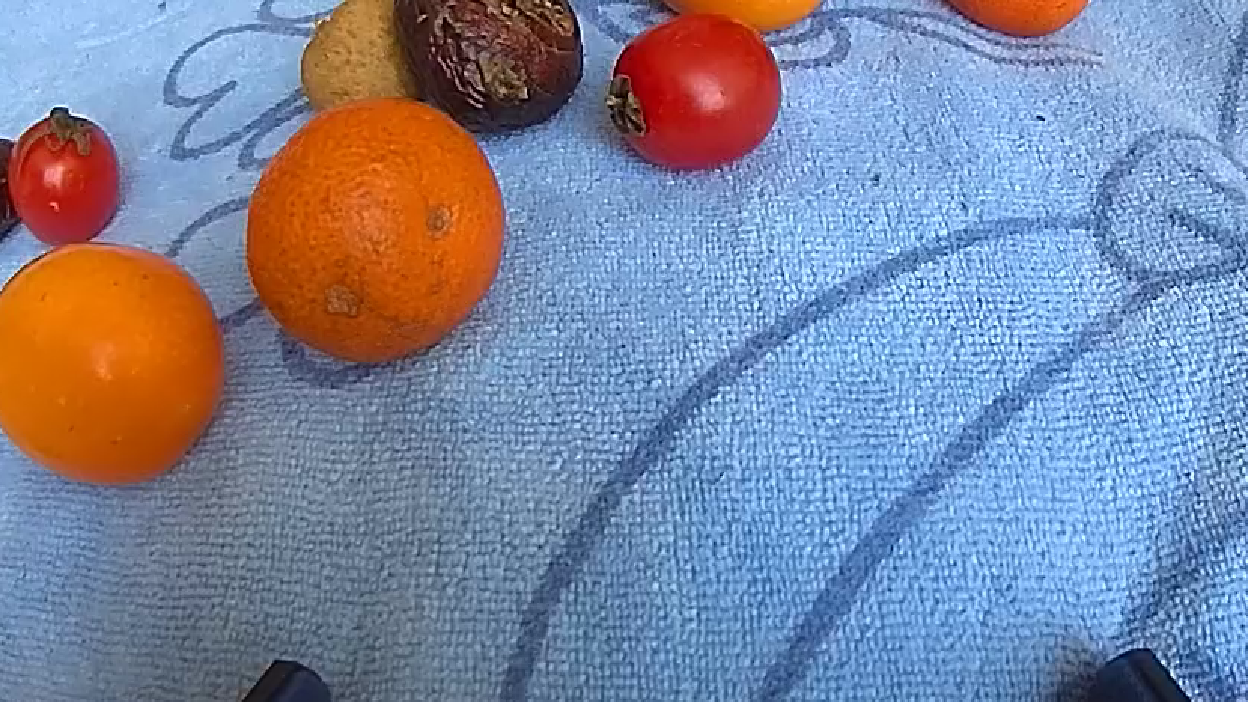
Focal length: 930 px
Q1. Suppose the round orange at 380,208 moved straight down the image without any sideways drift. Would it end up in the right half of the frame?
A1. no

Q2. In a mirror-image copy of the picture, is the red tomato at 697,86 farther right than the round orange at 380,208?
A2. no

Q3. Measuring in pixels up from the bottom edge of the photo, is the red tomato at 697,86 at a greater height than the round orange at 380,208?
A3. yes

